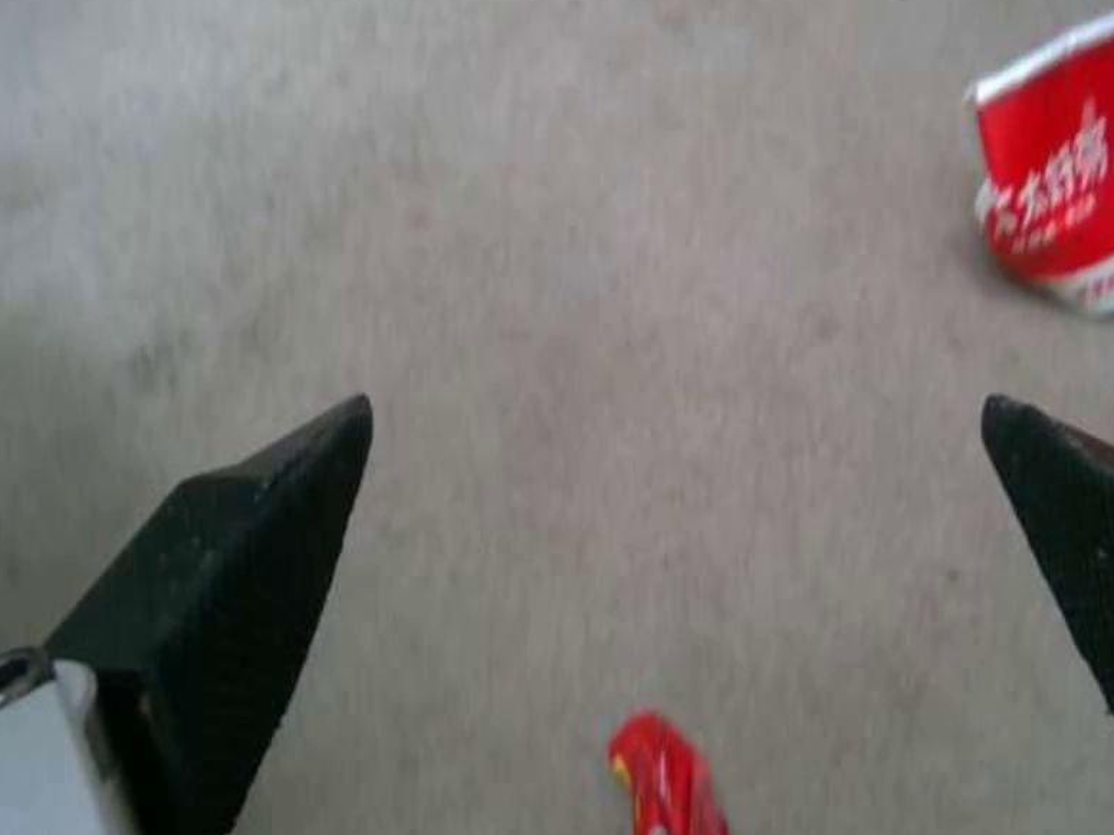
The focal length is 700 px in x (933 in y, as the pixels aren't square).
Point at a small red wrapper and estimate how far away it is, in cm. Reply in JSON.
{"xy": [667, 799], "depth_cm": 25.0}
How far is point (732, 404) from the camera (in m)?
0.330
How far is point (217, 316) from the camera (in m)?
0.324
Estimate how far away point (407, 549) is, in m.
0.289
